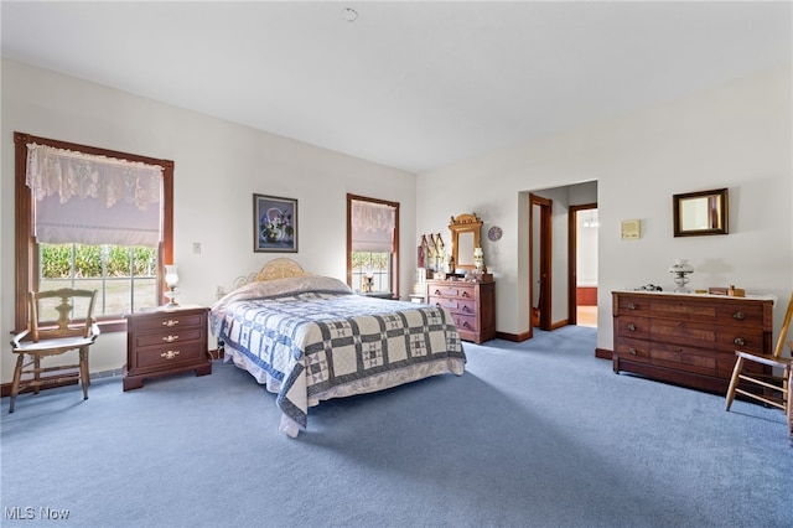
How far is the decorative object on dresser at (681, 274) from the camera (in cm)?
350.4
